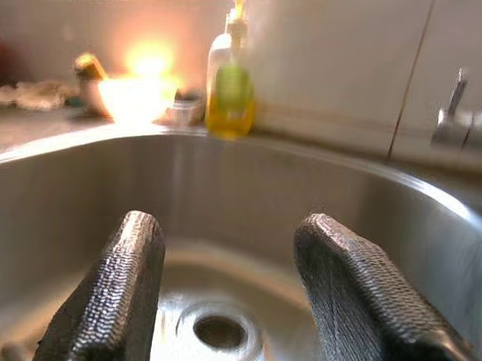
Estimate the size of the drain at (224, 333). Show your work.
Physical size: about 6.5 cm
Edges: (194, 329), (246, 337)
Apparent size = sqrt((246 - 194)^2 + (337 - 329)^2) = 53 px
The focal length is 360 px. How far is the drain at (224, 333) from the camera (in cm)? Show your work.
Depth = focal length * physical size / apparent size = 360 * 6.5 / 53 = 44.2 cm
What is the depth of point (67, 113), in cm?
59.3
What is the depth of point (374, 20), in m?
0.42
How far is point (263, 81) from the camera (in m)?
0.52
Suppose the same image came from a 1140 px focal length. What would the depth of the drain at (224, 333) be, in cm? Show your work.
Depth = focal length * physical size / apparent size = 1140 * 6.5 / 53 = 139.8 cm
